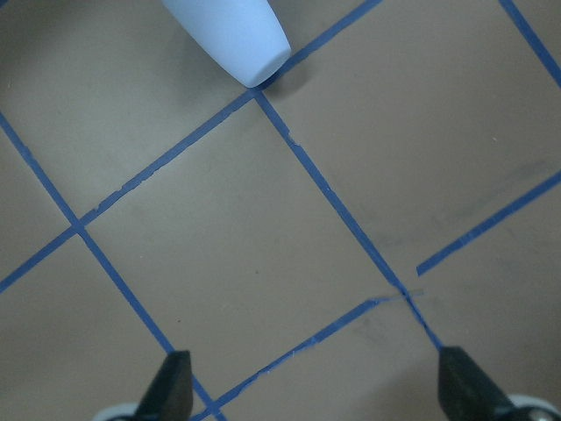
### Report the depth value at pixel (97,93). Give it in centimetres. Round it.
It's about 43 centimetres away.

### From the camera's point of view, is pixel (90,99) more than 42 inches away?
no

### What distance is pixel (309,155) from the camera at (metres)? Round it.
Somewhere near 0.42 metres.

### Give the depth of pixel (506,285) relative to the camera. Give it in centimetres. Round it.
The depth is 41 centimetres.

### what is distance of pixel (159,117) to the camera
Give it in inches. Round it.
About 17 inches from the camera.

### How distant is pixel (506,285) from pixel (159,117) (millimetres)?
Around 393 millimetres, point to point.

